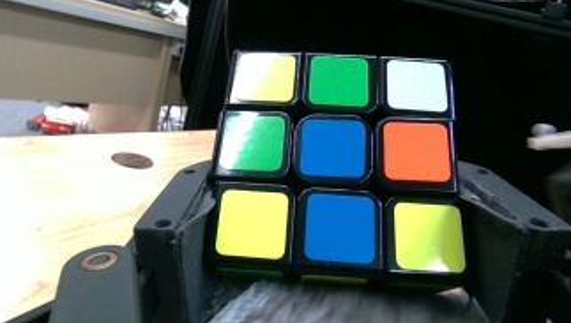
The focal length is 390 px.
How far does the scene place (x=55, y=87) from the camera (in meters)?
1.544

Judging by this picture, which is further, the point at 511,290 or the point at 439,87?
the point at 439,87

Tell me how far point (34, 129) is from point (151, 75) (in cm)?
70.8

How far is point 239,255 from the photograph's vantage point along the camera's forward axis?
8.3 centimetres

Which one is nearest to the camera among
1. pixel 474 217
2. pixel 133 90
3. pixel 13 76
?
pixel 474 217

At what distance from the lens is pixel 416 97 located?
94 mm

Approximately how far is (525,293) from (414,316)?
2.5cm

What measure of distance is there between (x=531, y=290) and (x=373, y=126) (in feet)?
0.157

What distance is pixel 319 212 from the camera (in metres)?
0.085

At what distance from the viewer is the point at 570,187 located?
155mm

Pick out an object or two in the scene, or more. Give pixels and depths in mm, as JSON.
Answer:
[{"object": "puzzle cube", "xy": [340, 170], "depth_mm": 89}]

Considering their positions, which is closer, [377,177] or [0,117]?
[377,177]

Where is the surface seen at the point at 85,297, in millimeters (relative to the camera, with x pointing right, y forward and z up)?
(-32, 61, -22)

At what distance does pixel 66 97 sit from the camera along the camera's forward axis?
5.230ft

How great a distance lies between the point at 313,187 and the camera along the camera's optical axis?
0.088 metres

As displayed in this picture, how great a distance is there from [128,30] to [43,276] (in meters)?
1.648

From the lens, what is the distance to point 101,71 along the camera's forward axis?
166.8cm

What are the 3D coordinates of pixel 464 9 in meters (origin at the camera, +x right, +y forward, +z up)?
(0.517, 1.121, 0.439)
